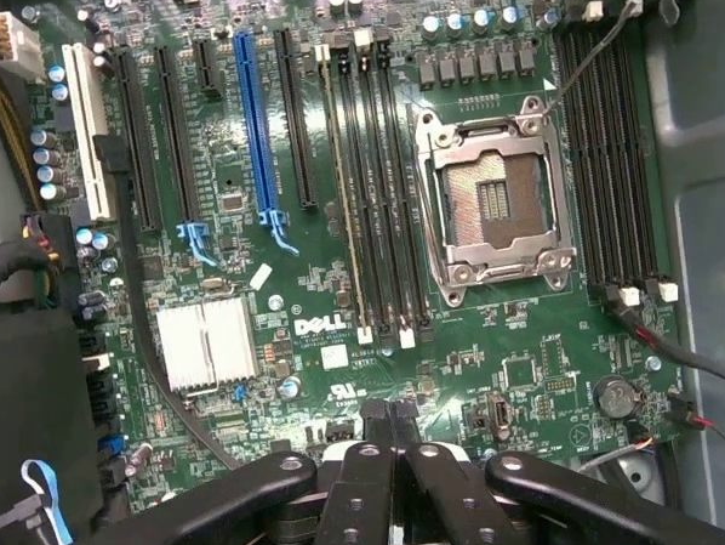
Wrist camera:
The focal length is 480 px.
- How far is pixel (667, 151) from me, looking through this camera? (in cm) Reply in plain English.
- The camera sees pixel (667, 151) at a depth of 24.8cm.
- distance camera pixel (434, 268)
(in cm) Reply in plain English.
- The distance from the camera to pixel (434, 268) is 25.2cm.
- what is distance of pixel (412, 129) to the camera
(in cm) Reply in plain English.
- Pixel (412, 129) has a depth from the camera of 24.9cm.
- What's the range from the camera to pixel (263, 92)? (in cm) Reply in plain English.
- The range from the camera to pixel (263, 92) is 24.8cm.
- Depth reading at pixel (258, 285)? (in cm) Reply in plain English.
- The distance between the lens and pixel (258, 285) is 25.0cm.
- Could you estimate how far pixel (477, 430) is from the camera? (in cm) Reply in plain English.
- The camera sees pixel (477, 430) at a depth of 25.5cm.
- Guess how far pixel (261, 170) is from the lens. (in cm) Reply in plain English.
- The estimated depth of pixel (261, 170) from the camera is 24.3cm.
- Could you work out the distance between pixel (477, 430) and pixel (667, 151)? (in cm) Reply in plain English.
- Pixel (477, 430) and pixel (667, 151) sit about 17.9cm from each other.
